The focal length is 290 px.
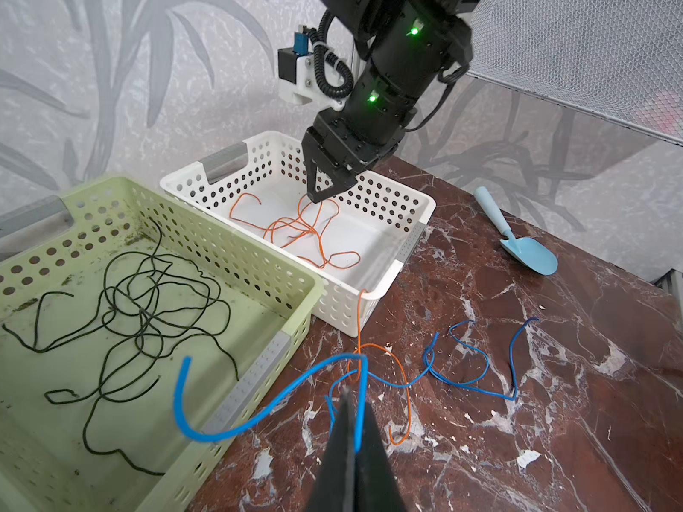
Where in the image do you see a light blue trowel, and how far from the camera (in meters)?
(529, 257), 0.454 meters

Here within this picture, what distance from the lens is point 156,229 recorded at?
1.246ft

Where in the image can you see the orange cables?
(298, 228)

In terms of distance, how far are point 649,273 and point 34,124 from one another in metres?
0.967

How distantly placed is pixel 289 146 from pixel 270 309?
0.268 m

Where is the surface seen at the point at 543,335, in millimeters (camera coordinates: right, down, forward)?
(265, 97, 363)

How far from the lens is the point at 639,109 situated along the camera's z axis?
35.6 centimetres

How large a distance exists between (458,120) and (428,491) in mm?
625

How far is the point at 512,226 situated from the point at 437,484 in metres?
0.438

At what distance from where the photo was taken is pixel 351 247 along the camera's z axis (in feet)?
1.418

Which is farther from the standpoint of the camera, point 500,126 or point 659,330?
point 500,126

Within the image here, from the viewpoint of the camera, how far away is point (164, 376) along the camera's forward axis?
28.1cm

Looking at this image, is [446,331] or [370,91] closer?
[370,91]

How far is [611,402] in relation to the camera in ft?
1.014

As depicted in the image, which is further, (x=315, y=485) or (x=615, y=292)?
(x=615, y=292)

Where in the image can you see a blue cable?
[258, 417]

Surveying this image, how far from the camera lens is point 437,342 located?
33.9cm

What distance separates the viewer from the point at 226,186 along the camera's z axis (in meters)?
0.437

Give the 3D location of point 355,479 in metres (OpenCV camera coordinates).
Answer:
(0.003, 0.049, 0.067)

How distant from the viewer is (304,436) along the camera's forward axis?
26.0cm
